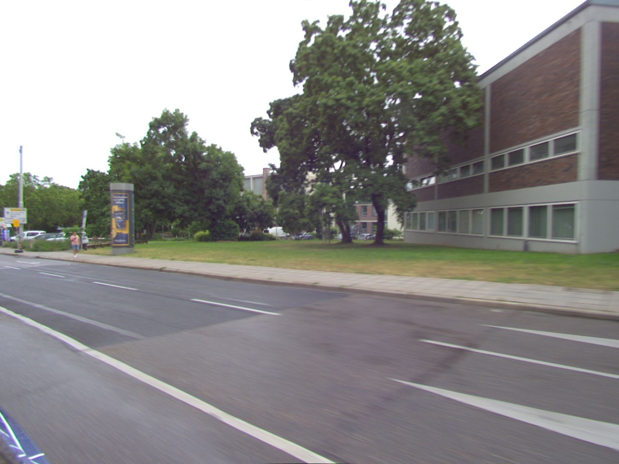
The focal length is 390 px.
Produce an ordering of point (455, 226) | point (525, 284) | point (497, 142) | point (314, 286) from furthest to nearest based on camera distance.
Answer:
point (455, 226) → point (497, 142) → point (314, 286) → point (525, 284)

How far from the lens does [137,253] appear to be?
26192mm

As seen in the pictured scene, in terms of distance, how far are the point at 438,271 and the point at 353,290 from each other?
122 inches

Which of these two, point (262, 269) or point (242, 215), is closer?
point (262, 269)

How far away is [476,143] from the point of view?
23.7 metres

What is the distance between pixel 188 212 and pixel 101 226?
142ft

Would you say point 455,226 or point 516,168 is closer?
point 516,168

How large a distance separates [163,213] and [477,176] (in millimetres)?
28947

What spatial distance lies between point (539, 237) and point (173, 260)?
720 inches

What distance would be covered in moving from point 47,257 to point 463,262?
2801cm

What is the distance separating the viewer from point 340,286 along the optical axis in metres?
10.4

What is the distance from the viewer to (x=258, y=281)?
12602 millimetres

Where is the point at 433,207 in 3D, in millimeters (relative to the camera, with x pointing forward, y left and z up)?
(30012, -9684, 1855)

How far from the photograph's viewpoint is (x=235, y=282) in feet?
42.2

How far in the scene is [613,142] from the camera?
15362mm

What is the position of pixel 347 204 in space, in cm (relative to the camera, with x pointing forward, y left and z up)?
(2036, -201, 139)

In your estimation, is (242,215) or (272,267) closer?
(272,267)

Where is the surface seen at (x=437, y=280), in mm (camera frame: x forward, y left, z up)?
(10454, -3476, -1275)

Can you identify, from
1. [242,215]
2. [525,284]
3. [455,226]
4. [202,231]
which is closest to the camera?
[525,284]

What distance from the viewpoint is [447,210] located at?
28953mm

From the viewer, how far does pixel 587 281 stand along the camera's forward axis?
9133 millimetres

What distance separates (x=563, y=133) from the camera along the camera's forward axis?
1654cm

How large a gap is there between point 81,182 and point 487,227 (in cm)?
7794
